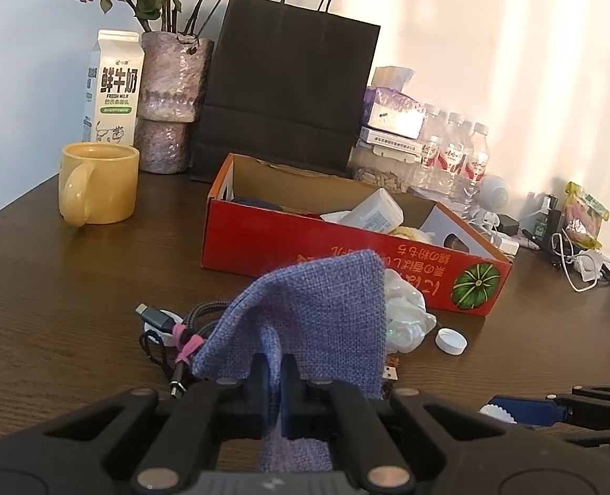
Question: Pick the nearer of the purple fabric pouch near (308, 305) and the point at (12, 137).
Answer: The purple fabric pouch near (308, 305)

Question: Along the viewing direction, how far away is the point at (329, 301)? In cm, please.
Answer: 14.6 cm

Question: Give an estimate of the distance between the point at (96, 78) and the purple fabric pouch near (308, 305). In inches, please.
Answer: 21.0 in

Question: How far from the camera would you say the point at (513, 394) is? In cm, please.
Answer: 29.6 cm

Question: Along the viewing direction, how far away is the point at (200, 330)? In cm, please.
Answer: 26.0 cm

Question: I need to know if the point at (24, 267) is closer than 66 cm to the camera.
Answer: Yes

